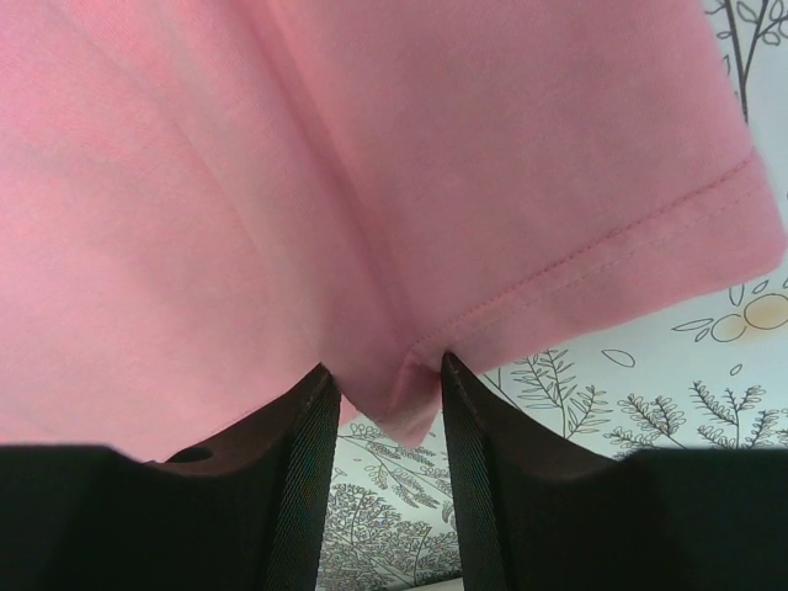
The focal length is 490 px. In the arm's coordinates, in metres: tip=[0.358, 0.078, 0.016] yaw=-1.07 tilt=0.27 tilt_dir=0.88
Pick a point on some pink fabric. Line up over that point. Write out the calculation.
Pink fabric: at (259, 190)
Spot straight below the gripper: (389, 363)
Error right in the image ≈ -0.031 m
Error up in the image ≈ 0.057 m
Image right, in the arm's axes = (cos(yaw), sin(yaw)) = (cos(-1.07), sin(-1.07)) = (0.480, -0.877)
Image up, in the arm's axes = (-sin(yaw), cos(yaw)) = (0.877, 0.480)
Move = error right * image right + error up * image up = -0.031 * (0.480, -0.877) + 0.057 * (0.877, 0.480) = (0.035, 0.055) m
Goal = tip + move = (0.358, 0.078) + (0.035, 0.055) = (0.393, 0.133) m
Distance to move = sqrt(0.035^2 + 0.055^2) = 0.065 m
Already lined up (within 0.02 m)? 0.065 >= 0.02, so no
